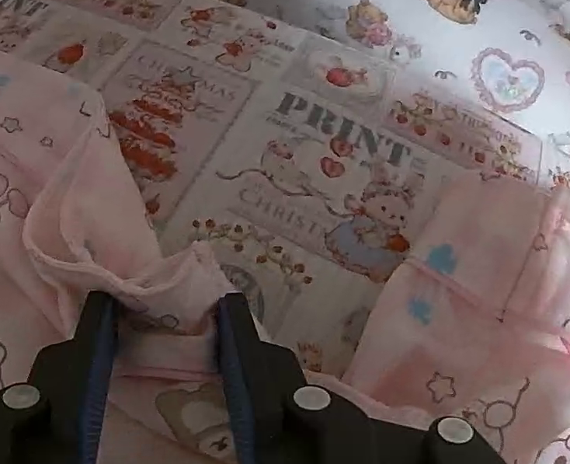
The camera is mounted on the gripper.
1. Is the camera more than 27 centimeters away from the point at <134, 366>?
No.
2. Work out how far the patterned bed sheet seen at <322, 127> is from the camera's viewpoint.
It's 17.2 centimeters away.
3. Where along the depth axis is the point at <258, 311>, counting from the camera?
13.9 centimeters, roughly.
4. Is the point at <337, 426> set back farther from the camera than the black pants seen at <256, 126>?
I can't see the black pants here.
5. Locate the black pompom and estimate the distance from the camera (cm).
This image doesn't seem to have a black pompom in it.
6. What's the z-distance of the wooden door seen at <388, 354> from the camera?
This photo doesn't show any wooden door.
